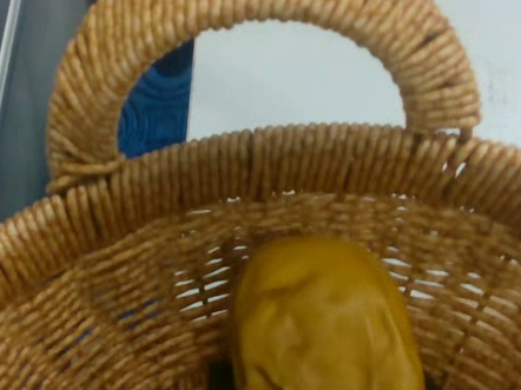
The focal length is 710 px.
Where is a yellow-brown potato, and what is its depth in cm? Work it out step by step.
Position in the image: (328, 364)
Edge pixels: (234, 380), (422, 365)
Size in pixels = sqrt((422 - 234)^2 + (380 - 365)^2) = 189 px
True size: about 4.1 cm
Depth = focal length * true size / size in pixels = 710 * 4.1 / 189 = 15.4 cm
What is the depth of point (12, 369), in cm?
21.1
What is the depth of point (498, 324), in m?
0.21
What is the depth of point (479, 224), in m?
0.19
